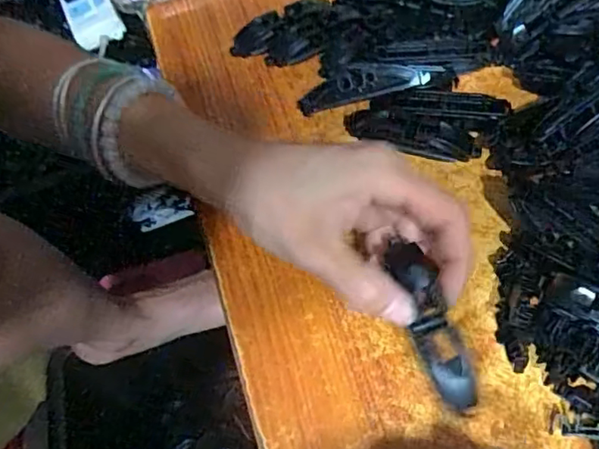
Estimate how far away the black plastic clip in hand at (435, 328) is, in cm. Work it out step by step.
Opposite edges: (398, 240), (464, 415)
Real size ≈ 8.0 cm
Apparent size = sqrt((464 - 398)^2 + (415 - 240)^2) = 187 px
Focal length ≈ 580 px
Depth = focal length * real size / apparent size = 580 * 8.0 / 187 = 24.8 cm
